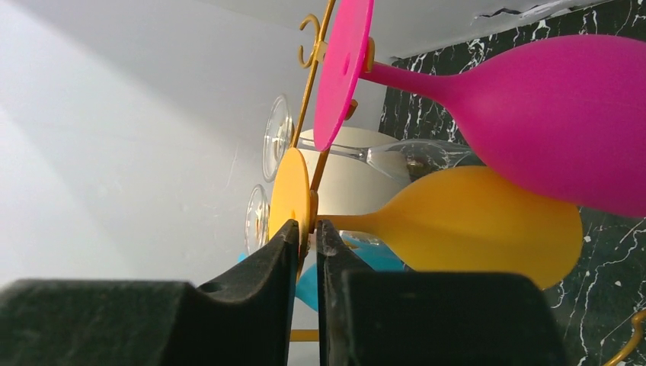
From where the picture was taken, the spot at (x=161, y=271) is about 73.6 centimetres away.
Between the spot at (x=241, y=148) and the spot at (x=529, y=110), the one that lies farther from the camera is the spot at (x=241, y=148).
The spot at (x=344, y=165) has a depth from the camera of 31.9 centimetres.
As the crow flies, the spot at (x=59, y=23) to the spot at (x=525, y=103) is 77.6 centimetres.
